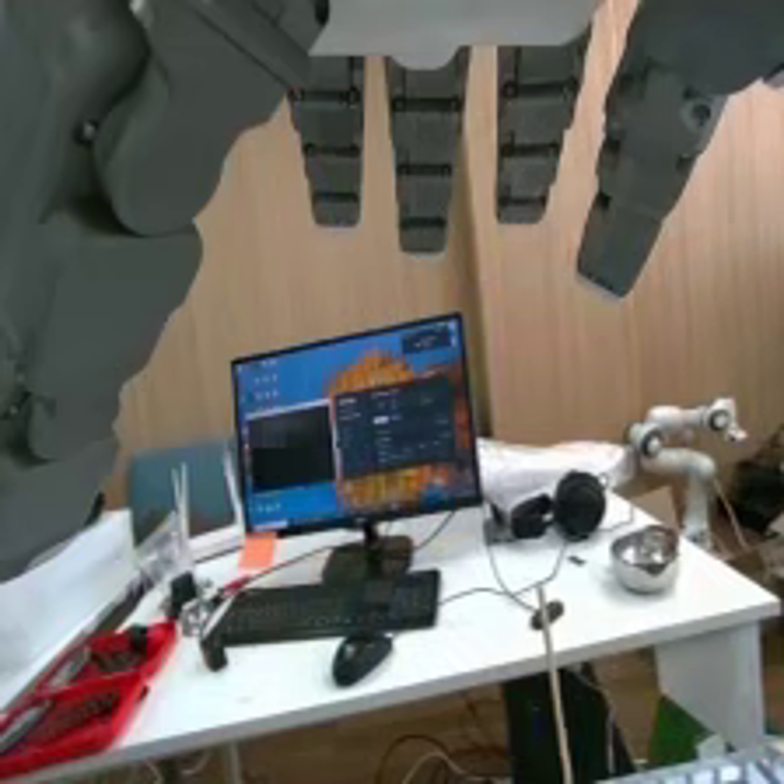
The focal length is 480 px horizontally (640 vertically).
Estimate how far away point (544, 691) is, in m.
1.041
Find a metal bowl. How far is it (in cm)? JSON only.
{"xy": [642, 561], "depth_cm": 81.1}
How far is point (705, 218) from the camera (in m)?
2.726
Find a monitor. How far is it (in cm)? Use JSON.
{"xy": [376, 425], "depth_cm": 108.6}
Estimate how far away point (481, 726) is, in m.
1.770
